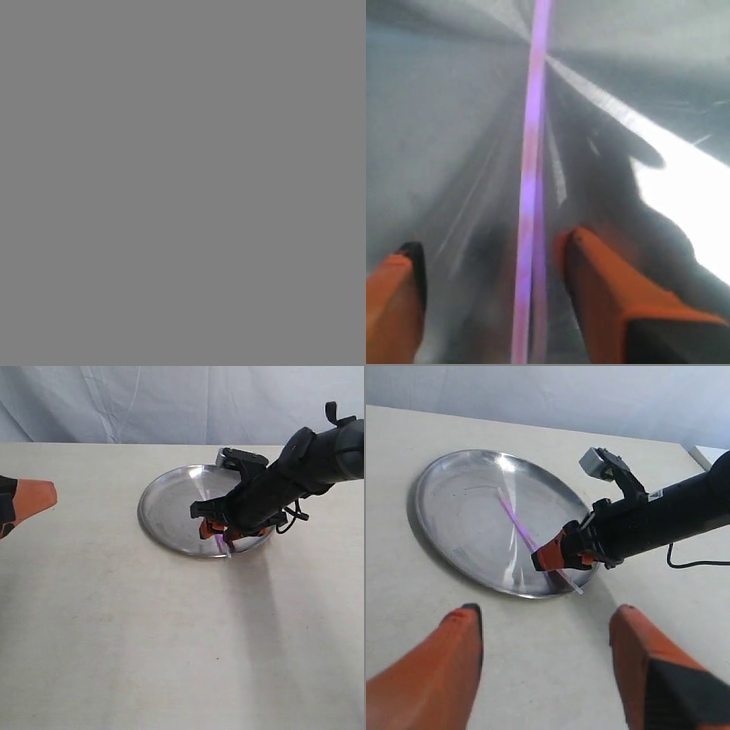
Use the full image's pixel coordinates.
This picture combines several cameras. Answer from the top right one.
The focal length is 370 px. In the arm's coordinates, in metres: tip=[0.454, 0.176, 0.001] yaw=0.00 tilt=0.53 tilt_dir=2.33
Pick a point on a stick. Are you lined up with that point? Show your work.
Stick: pixel (528, 166)
Where the gripper would land: (511, 253)
Error right in the image ≈ 0.005 m
Error up in the image ≈ 0.033 m
Image right, in the arm's axes = (cos(yaw), sin(yaw)) = (cos(0.00), sin(0.00)) = (1.000, 0.000)
Image up, in the arm's axes = (-sin(yaw), cos(yaw)) = (0.000, 1.000)
Move = error right × image right + error up × image up = 0.005 × (1.000, 0.000) + 0.033 × (0.000, 1.000) = (0.005, 0.033) m
Goal = tip + move = (0.454, 0.176) + (0.005, 0.033) = (0.459, 0.209) m
Distance to move = √(0.005² + 0.033²) = 0.033 m
Lined up (within 0.02 m)? 0.033 ≥ 0.02, so no
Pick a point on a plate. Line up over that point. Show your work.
Plate: pixel (366, 114)
Where the gripper would land: (511, 253)
Error right in the image ≈ -0.070 m
Error up in the image ≈ 0.054 m
Image right, in the arm's axes = (cos(yaw), sin(yaw)) = (cos(0.00), sin(0.00)) = (1.000, 0.000)
Image up, in the arm's axes = (-sin(yaw), cos(yaw)) = (0.000, 1.000)
Move = error right × image right + error up × image up = -0.070 × (1.000, 0.000) + 0.054 × (0.000, 1.000) = (-0.070, 0.054) m
Goal = tip + move = (0.454, 0.176) + (-0.070, 0.054) = (0.384, 0.230) m
Distance to move = √((-0.070)² + 0.054²) = 0.088 m
Lined up to begin with (within 0.02 m)? 0.088 ≥ 0.02, so no
